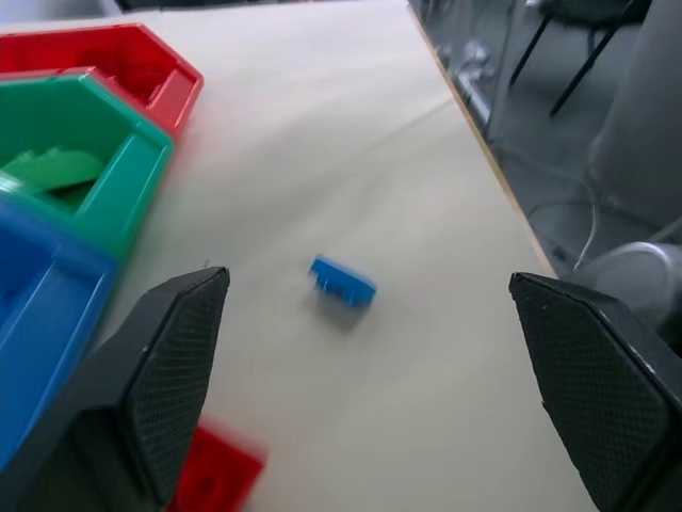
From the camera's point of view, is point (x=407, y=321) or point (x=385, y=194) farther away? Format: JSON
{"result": "point (x=385, y=194)"}

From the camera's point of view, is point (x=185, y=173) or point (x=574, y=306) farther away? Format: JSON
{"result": "point (x=185, y=173)"}

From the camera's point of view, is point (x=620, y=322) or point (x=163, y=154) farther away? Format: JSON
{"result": "point (x=163, y=154)"}

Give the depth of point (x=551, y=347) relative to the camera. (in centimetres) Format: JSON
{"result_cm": 8.4}

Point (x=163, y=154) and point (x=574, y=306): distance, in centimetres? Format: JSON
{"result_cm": 26.5}

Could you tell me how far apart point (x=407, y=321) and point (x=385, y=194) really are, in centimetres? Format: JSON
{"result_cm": 10.4}

